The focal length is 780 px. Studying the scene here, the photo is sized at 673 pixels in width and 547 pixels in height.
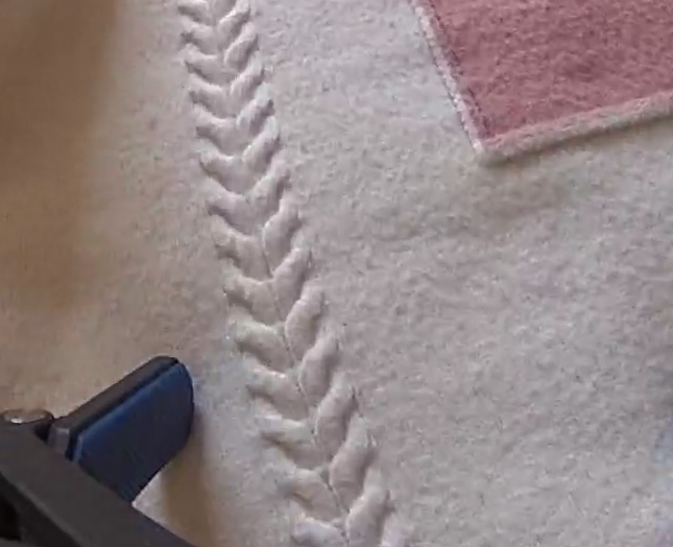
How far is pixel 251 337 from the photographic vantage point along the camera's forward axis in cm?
15.9

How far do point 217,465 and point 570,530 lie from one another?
2.68 inches

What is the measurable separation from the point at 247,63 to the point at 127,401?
10.1 cm

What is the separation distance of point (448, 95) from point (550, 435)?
3.30 inches

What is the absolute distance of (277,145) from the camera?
179 mm

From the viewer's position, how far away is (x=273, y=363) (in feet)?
0.51

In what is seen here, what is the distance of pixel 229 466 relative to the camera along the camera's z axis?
0.15 metres

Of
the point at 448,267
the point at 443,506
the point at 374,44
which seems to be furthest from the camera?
the point at 374,44

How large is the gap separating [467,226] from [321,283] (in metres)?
0.03

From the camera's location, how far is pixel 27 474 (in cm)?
8.7

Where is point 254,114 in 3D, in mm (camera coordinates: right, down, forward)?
(-20, -38, 183)

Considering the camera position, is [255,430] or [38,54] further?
[38,54]

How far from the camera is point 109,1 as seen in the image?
0.667ft

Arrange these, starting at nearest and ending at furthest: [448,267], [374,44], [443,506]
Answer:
[443,506] → [448,267] → [374,44]

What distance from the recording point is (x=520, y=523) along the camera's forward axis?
137 mm

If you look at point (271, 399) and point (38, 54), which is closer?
point (271, 399)

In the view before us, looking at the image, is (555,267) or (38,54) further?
(38,54)

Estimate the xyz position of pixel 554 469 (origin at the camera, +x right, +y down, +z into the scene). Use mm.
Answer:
(40, 38, 141)

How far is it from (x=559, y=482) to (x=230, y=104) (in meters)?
0.12

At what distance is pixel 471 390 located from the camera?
0.492 ft

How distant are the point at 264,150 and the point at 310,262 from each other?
0.03 m

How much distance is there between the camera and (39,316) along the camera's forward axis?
16.4 cm

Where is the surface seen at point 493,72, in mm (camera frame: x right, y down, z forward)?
(38, -49, 182)
